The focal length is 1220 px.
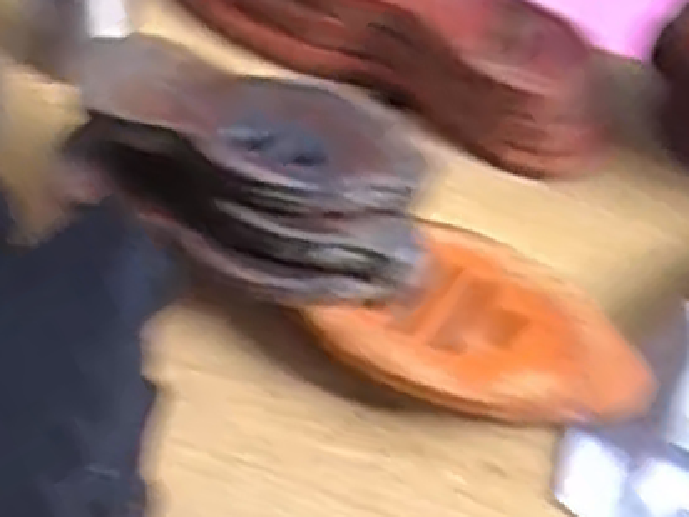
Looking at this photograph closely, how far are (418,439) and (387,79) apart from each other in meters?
0.243

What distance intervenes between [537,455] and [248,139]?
0.221m

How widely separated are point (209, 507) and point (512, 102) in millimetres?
311

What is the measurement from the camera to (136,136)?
1.956 feet

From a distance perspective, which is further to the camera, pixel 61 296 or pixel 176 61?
pixel 176 61

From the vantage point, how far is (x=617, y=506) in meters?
0.614

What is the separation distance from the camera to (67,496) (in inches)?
16.48

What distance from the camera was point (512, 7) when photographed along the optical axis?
0.759m

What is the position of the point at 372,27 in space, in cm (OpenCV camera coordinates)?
(1.6, -14.0, 74.8)

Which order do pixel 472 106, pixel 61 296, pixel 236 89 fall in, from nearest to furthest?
pixel 61 296 < pixel 236 89 < pixel 472 106

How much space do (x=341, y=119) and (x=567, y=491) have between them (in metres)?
0.218

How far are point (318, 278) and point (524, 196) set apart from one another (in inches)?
7.79

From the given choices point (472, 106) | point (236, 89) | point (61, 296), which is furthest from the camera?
point (472, 106)

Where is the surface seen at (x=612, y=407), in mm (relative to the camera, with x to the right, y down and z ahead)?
(133, 74, 615)

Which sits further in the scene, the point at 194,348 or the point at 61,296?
the point at 194,348

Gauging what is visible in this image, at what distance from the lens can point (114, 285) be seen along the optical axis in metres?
0.458

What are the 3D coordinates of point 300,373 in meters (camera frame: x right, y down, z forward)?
(-0.024, 0.061, 0.646)

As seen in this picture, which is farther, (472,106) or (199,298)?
(472,106)

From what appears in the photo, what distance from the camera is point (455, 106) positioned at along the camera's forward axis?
29.72 inches

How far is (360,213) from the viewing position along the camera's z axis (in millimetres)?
586

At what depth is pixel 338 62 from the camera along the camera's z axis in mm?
768

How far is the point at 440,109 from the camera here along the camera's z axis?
2.502 ft

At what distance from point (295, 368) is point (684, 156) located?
0.938 ft
